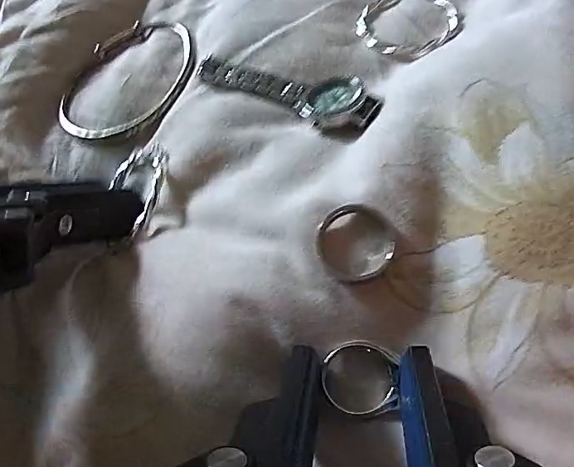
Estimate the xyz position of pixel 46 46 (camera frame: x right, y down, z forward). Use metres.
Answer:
(-0.126, -0.093, 0.230)

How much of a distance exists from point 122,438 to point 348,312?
0.066m

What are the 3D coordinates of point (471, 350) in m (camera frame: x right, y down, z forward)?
(0.041, 0.027, 0.108)

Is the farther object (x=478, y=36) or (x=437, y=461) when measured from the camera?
(x=478, y=36)

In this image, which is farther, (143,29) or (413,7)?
(143,29)

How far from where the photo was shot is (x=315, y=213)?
0.138m

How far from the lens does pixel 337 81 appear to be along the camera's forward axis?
17.2cm

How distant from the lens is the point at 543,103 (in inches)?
5.14

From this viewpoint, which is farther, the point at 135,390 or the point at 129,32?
the point at 129,32

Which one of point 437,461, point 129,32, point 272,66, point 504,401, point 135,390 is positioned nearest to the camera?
point 437,461

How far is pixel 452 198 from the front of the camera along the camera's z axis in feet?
0.423

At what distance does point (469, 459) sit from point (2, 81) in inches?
10.13

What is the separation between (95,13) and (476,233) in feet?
0.728

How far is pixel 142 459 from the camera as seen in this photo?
11.3 cm

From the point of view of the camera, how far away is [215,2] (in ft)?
0.731

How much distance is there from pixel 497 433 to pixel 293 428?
45 millimetres

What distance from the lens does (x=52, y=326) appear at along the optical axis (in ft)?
0.482

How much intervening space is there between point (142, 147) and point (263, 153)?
0.168 feet

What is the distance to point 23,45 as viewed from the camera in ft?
0.766

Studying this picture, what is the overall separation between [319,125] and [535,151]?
0.068 metres

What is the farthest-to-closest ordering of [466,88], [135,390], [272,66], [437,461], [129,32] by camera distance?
[129,32] → [272,66] → [466,88] → [135,390] → [437,461]

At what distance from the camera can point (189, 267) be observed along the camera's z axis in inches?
5.59

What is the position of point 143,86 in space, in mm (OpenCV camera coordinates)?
(-62, -61, 204)
